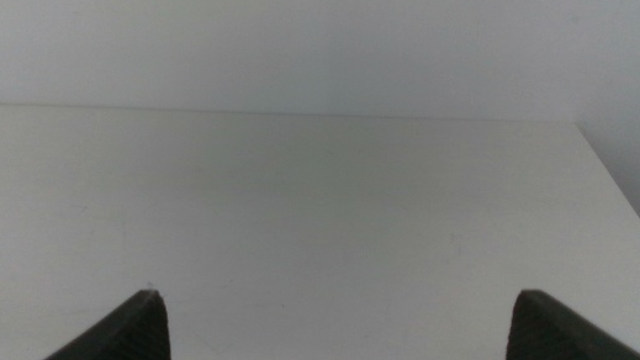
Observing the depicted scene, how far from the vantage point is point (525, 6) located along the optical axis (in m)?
0.567

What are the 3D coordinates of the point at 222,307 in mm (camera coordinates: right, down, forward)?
(-64, 83, 361)

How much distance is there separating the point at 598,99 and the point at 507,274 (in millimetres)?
312

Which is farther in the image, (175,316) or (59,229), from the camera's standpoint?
(59,229)

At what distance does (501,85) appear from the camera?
0.609 metres

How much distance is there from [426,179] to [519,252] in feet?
0.395

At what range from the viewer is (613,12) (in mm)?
564

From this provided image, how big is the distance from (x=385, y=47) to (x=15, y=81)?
0.431 meters

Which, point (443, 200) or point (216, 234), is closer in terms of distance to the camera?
point (216, 234)

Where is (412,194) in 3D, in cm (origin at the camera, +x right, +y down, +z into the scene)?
(8.1, 1.2, 48.9)

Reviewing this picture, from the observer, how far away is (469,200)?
0.482 metres

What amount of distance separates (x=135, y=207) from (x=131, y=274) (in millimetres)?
92

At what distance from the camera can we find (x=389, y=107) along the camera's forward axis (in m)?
0.630

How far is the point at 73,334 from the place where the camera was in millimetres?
338

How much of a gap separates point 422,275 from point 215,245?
0.507 feet

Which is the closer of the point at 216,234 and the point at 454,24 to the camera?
the point at 216,234

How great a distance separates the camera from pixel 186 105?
2.120 feet

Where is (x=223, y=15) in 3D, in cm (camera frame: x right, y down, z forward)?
(-10.2, -17.4, 59.0)

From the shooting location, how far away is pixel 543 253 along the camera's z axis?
1.362ft

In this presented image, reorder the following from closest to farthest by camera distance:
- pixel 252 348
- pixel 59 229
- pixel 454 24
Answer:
1. pixel 252 348
2. pixel 59 229
3. pixel 454 24

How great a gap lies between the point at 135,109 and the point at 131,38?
84 mm

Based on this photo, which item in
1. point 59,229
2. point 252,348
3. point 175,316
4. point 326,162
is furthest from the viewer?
point 326,162

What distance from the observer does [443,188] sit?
49.8 cm
